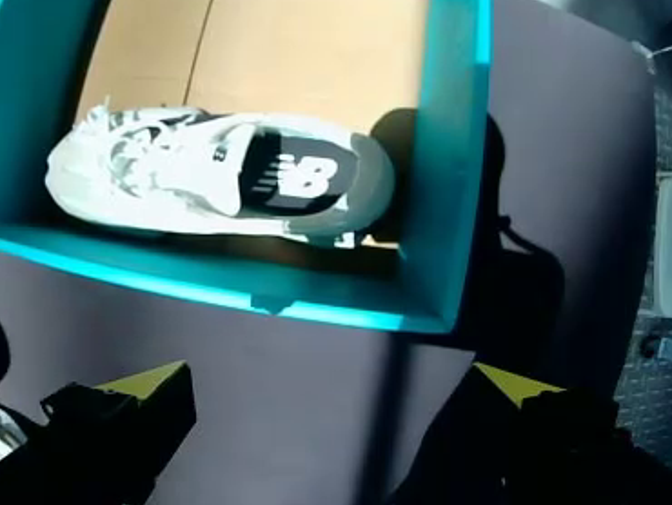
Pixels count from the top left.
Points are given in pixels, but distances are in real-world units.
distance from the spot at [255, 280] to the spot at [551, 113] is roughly thirty-three centimetres
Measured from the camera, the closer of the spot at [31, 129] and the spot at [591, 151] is the spot at [31, 129].
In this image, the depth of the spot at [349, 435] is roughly thirty-five centimetres.
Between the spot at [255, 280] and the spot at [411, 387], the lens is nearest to the spot at [255, 280].
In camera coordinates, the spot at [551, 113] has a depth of thirty-three centimetres.
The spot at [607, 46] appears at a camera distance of thirty-two centimetres.
